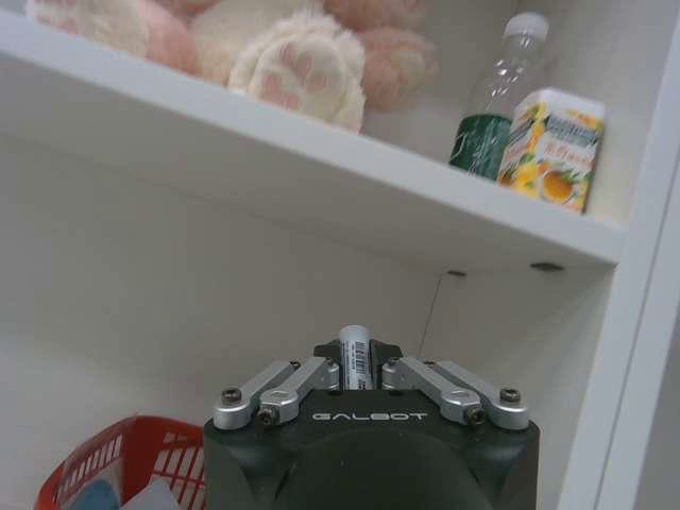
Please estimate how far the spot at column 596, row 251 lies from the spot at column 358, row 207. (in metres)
roughly 0.127 metres
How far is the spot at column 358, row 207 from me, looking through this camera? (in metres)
roughly 0.252 metres
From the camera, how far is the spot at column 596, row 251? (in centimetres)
roughly 20.0 centimetres
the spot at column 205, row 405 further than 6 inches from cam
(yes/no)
yes
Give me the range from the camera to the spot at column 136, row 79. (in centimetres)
roughly 17.9 centimetres
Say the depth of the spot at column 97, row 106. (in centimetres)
roughly 20.9 centimetres
